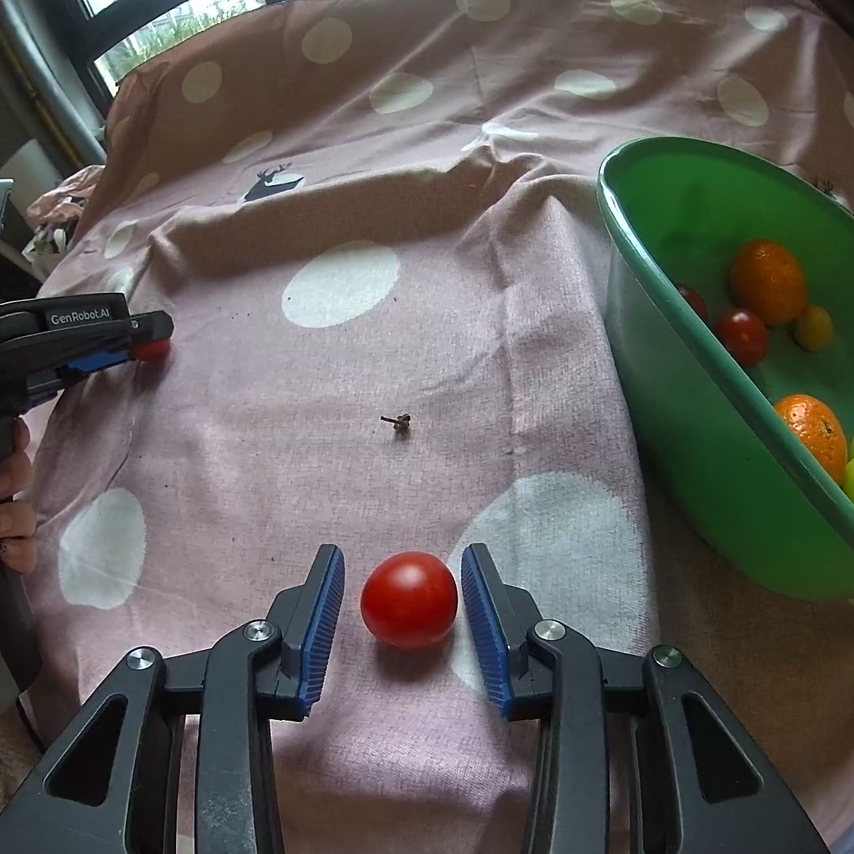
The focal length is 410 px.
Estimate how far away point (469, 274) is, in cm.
18.7
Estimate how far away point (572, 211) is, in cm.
16.2
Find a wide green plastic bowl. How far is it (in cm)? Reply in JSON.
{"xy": [680, 203], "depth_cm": 13.3}
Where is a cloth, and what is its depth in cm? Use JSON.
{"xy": [366, 229], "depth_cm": 21.9}
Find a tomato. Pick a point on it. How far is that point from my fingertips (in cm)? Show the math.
Where the fingertips would meet: at (406, 562), depth ≈ 12.9 cm
Tomato: at (410, 600), depth ≈ 10.5 cm
Forward = object depth - fingertip depth = 10.5 - 12.9 = -2.4 cm
Right of the fingertips ≈ 0.1 cm
Down from the fingertips ≈ 0.4 cm
Distance = sqrt(forward^2 + right^2 + down^2) = sqrt((-2.4)^2 + 0.1^2 + 0.4^2) = 2.4 cm
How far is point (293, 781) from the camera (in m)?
0.077
